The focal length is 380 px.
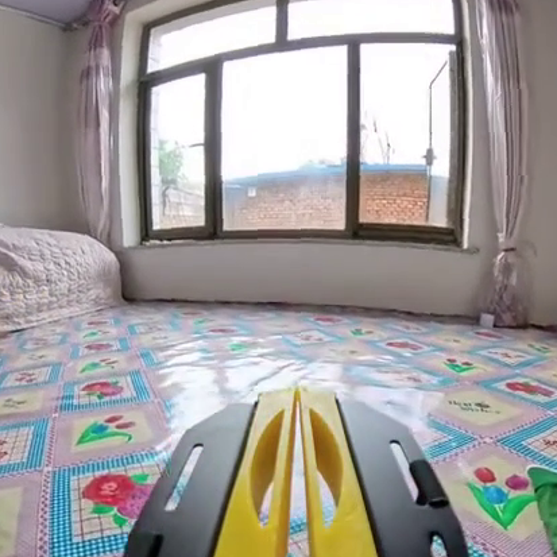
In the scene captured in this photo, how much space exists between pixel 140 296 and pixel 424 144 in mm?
2143

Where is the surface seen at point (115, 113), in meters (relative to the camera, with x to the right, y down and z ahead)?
(-1.155, -1.246, 2.611)

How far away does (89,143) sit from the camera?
256.1 cm

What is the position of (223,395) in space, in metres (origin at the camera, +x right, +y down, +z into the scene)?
(-0.157, 0.316, 1.014)

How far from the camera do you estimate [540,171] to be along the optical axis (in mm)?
1942

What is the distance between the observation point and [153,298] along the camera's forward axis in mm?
2661

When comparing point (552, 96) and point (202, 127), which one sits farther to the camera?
point (202, 127)

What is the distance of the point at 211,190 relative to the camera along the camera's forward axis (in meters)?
2.730

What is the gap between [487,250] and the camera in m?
2.083

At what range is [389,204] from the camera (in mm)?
2422

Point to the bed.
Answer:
(219,378)

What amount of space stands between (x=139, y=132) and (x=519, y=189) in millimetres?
2584

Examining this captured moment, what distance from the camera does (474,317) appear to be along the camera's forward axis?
2.146m

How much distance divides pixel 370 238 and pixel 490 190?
0.791m

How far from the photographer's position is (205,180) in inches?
107.78

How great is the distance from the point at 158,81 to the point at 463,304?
2646 millimetres
